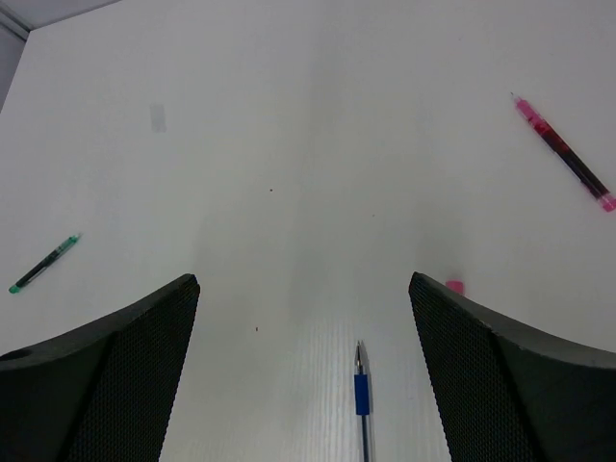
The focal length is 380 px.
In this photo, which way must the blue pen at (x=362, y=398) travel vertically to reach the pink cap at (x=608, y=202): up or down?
up
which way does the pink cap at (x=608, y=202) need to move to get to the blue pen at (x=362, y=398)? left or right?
left
